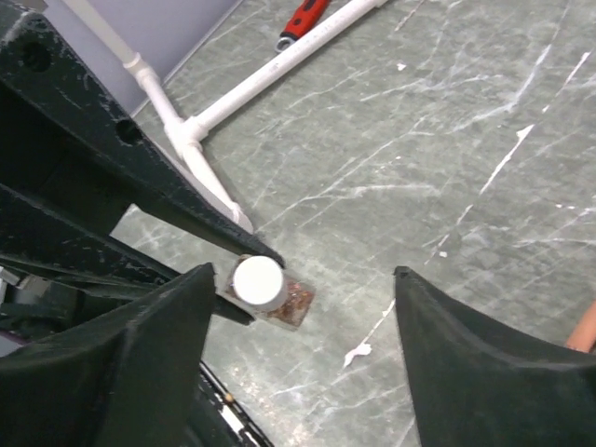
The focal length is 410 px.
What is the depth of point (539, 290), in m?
0.375
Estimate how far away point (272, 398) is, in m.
0.414
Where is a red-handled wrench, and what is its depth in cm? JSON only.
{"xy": [298, 32], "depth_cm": 58.7}
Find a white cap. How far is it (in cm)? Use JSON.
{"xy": [257, 279], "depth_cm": 12.8}
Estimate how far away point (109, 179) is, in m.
0.150
